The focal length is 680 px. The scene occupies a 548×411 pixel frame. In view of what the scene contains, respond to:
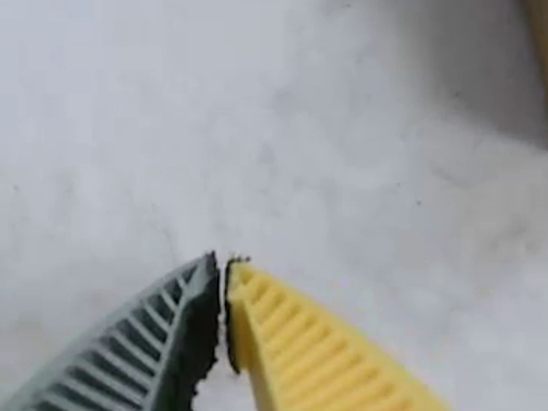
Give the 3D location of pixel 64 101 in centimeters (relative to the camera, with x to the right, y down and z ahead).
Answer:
(-7.6, -3.7, 24.2)

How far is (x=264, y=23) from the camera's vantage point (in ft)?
0.793

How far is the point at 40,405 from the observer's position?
0.094 m

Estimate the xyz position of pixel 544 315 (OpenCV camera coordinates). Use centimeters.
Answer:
(7.0, 2.8, 18.2)

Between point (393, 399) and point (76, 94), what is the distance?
0.597 ft

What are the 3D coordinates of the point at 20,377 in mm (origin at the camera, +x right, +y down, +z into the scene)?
(-72, 48, 198)

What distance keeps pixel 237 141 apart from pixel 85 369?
5.14 inches

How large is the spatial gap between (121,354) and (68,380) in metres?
0.010

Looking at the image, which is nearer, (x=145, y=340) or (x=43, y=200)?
(x=145, y=340)

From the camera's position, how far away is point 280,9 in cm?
24.3

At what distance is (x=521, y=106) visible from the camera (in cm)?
20.9

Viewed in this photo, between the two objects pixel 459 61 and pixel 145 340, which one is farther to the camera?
pixel 459 61

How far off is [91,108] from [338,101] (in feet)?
0.288

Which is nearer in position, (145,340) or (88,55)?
(145,340)

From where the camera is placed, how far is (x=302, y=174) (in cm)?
21.3

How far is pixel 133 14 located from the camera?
0.837 feet

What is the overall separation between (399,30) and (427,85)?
0.98 inches

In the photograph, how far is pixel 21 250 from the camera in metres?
0.217

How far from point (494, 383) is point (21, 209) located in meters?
0.152

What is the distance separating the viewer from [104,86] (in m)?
0.241

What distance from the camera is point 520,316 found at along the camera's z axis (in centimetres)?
18.3
